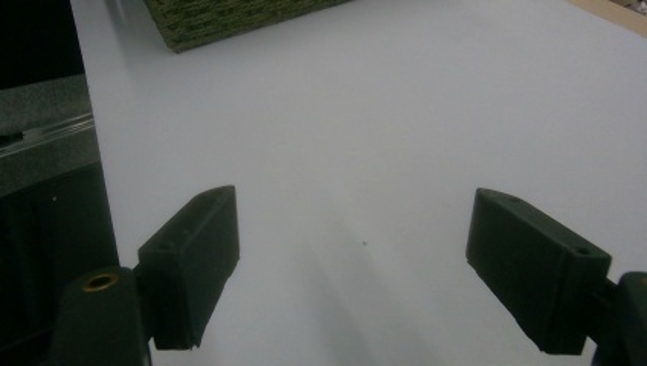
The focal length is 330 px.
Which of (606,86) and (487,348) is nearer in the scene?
(487,348)

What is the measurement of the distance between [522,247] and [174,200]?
0.205 meters

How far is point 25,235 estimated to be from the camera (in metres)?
0.267

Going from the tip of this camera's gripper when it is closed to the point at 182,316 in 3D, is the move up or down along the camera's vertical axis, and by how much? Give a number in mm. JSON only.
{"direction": "down", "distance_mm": 22}

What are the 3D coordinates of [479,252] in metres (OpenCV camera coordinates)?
(0.045, 0.020, 0.094)

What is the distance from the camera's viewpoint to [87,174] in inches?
12.85

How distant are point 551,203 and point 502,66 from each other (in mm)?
153

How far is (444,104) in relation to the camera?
27.4cm

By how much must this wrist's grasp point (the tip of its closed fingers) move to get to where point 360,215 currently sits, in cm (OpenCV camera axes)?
(1.5, 1.4, 10.0)

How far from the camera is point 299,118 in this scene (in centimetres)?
26.7

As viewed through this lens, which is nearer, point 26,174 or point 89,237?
point 89,237

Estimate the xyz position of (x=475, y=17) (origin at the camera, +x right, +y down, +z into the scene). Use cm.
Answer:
(16.6, -18.1, 35.9)

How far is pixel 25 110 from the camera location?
1261 mm

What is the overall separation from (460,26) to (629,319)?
0.359 metres

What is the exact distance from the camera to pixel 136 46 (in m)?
0.333

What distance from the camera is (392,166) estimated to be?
23.6 centimetres

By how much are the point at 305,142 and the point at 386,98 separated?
8.3cm

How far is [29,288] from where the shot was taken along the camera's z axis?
0.766 ft

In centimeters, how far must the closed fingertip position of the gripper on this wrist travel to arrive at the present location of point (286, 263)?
9.7

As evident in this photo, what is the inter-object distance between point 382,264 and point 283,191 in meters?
0.081

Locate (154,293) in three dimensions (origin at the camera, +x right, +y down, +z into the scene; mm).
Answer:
(-35, 23, 69)

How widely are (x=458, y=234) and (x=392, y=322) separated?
6.9cm

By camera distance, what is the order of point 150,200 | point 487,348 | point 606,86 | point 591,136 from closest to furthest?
1. point 487,348
2. point 150,200
3. point 591,136
4. point 606,86

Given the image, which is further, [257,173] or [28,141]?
[28,141]

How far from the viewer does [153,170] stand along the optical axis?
0.238 metres

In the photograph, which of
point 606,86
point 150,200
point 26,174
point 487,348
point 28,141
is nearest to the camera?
point 487,348

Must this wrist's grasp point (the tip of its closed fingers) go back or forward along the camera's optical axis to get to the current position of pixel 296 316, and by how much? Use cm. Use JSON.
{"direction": "forward", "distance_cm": 6.4}
